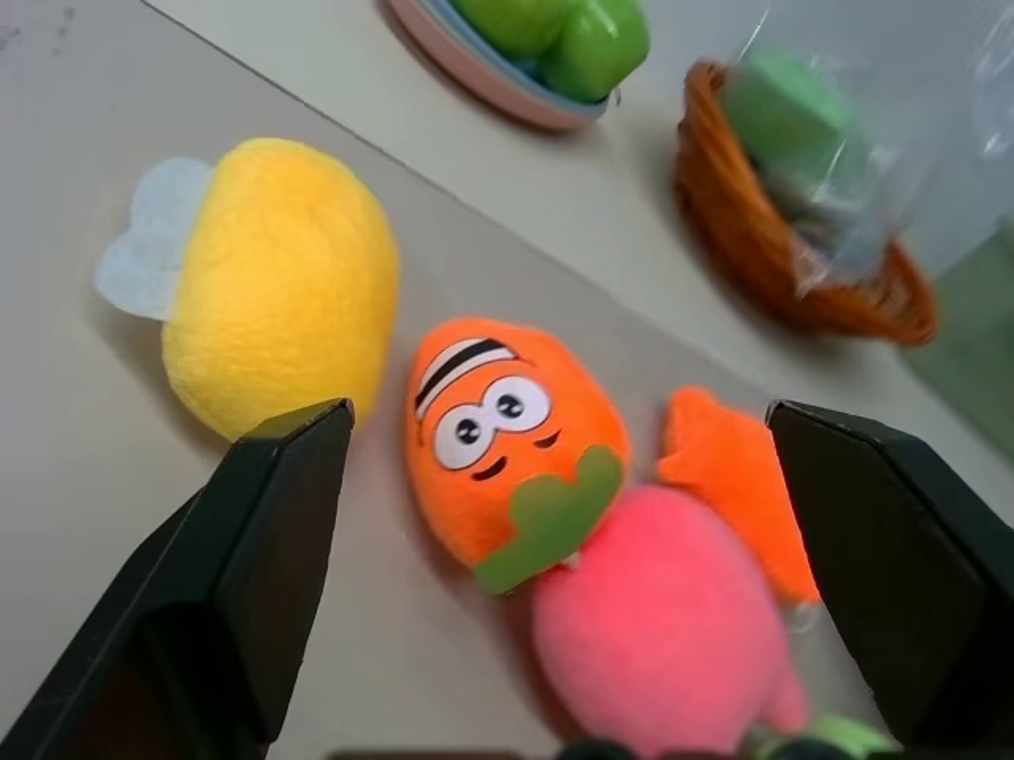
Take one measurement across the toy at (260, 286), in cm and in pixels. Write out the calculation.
Actual size ≈ 7.8 cm
Endpoints: (117, 306), (397, 267)
Apparent size = sqrt((397 - 117)^2 + (306 - 267)^2) = 283 px
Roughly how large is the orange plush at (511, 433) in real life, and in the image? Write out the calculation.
Actual size ≈ 6.7 cm
Endpoints: (421, 510), (585, 370)
Apparent size = sqrt((585 - 421)^2 + (510 - 370)^2) = 216 px
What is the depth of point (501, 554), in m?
0.162
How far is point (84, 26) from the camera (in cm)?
22.8
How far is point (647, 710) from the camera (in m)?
0.167
